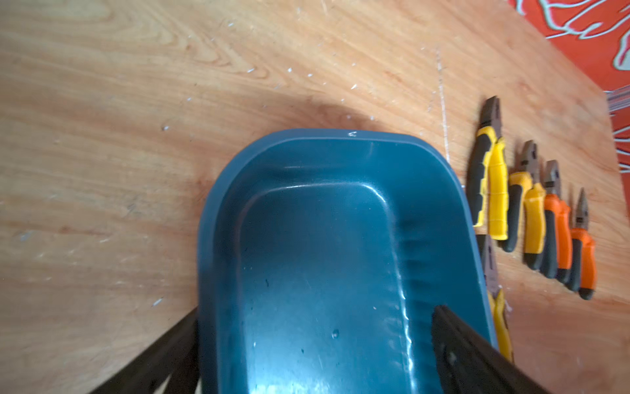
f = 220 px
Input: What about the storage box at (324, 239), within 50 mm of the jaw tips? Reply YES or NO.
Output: NO
